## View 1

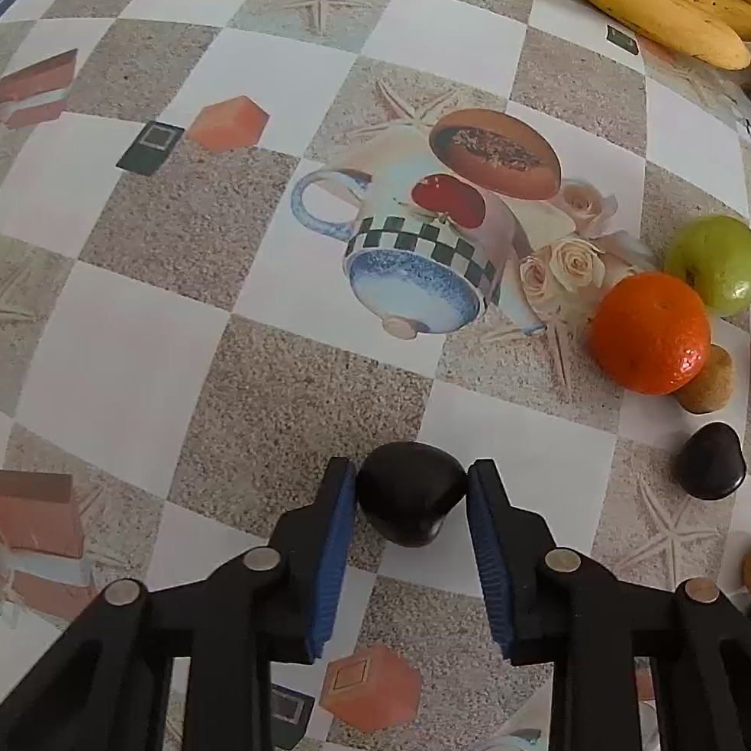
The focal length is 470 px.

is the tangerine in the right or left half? Right.
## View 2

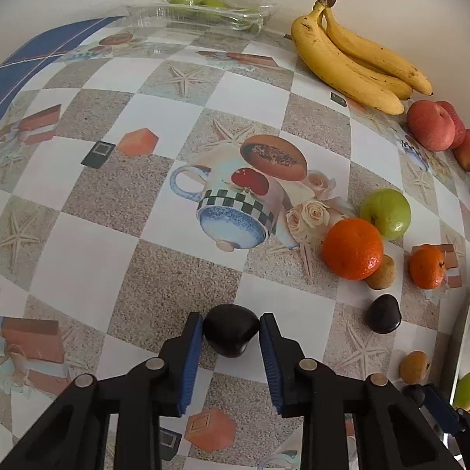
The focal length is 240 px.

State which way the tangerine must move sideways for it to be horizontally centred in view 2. Left.
